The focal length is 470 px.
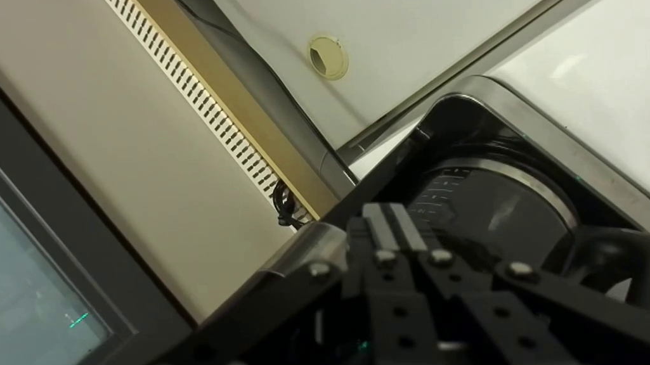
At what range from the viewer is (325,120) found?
71.3 cm

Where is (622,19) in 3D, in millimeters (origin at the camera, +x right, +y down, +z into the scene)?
(201, -110, 327)

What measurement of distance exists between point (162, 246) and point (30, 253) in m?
0.146

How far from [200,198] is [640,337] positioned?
56.6 cm

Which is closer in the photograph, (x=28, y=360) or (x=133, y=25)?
(x=28, y=360)

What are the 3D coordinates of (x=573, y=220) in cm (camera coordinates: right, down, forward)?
(17.9, 2.8, 34.5)

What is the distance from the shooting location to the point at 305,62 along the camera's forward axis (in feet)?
2.236

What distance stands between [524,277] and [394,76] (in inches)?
20.28

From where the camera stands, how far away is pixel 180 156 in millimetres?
626

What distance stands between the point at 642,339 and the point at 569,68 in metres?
0.308

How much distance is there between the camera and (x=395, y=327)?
3.68 inches

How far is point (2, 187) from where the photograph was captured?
0.503 m

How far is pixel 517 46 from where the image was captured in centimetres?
39.5

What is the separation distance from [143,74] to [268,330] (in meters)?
0.633

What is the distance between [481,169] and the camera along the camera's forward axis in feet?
1.185

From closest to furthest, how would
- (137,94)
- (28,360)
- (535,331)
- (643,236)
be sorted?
(535,331) → (643,236) → (28,360) → (137,94)

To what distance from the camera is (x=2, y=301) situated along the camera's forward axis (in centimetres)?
49.8

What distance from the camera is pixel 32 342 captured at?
49.7cm

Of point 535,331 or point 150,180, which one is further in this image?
point 150,180

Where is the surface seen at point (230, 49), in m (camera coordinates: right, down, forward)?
(-0.144, -0.201, 0.701)

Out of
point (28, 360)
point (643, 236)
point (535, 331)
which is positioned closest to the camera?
point (535, 331)

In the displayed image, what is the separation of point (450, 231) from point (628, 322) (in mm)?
221
